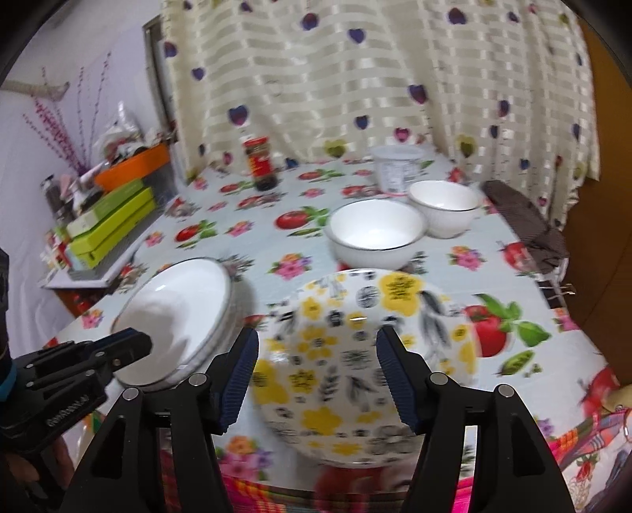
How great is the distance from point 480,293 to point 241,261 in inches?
13.39

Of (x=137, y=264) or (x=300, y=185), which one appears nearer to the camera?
(x=137, y=264)

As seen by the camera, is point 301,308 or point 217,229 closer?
point 301,308

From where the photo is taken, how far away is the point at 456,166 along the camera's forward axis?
45.8 centimetres

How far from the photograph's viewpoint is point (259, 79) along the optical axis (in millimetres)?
510

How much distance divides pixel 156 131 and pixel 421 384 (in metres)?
0.96

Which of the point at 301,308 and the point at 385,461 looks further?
the point at 301,308

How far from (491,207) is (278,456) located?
19.18 inches

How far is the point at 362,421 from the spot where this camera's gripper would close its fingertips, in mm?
97

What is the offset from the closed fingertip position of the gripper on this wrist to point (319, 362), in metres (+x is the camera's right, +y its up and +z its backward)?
(0.003, -0.049, -0.083)

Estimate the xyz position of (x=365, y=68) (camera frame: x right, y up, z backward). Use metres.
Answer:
(0.137, 0.542, -0.482)

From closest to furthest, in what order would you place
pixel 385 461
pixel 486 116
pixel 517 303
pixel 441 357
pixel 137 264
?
pixel 385 461 < pixel 441 357 < pixel 517 303 < pixel 137 264 < pixel 486 116

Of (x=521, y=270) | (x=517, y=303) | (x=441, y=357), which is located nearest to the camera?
(x=441, y=357)

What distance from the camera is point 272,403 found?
156mm

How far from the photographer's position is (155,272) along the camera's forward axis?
39.4cm

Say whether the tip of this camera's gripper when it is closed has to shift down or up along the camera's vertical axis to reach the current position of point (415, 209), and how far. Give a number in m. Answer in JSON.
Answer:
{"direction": "up", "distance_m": 0.113}

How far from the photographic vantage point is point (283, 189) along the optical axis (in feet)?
1.91

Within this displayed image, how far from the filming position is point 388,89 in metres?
0.53

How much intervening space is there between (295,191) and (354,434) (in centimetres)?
51.0

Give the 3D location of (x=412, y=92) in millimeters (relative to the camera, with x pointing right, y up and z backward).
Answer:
(284, 512, -527)

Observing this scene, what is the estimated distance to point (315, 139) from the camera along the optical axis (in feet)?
2.15

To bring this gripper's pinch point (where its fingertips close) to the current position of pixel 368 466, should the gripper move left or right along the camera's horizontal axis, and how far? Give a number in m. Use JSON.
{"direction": "right", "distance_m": 0.030}

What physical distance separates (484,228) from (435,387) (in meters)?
0.38

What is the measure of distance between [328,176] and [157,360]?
56.8 cm

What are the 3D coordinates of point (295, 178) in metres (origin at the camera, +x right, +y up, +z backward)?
(-0.054, 0.245, -0.634)

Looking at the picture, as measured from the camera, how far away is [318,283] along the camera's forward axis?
0.770 ft

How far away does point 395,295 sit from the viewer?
0.741ft
